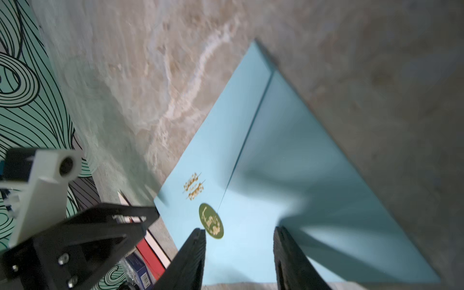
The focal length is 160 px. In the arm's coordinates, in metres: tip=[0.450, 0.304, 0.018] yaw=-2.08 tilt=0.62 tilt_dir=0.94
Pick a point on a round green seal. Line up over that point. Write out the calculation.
Round green seal: at (211, 221)
Going straight down, the gripper lands at: (251, 218)
Gap right in the picture ≈ -0.038 m
Gap up in the picture ≈ -0.028 m
Picture right, in the arm's axes = (cos(yaw), sin(yaw)) = (cos(-2.08), sin(-2.08)) = (-0.487, -0.873)
Picture up, in the arm's axes = (-sin(yaw), cos(yaw)) = (0.873, -0.487)
Move = gap right × picture right + gap up × picture up = -0.038 × (-0.487, -0.873) + (-0.028) × (0.873, -0.487) = (-0.006, 0.047) m
Goal = tip + move = (0.450, 0.304) + (-0.006, 0.047) = (0.444, 0.351) m
Distance to move = √((-0.006)² + 0.047²) = 0.047 m
Lined up before the move (within 0.02 m)? 0.047 ≥ 0.02, so no
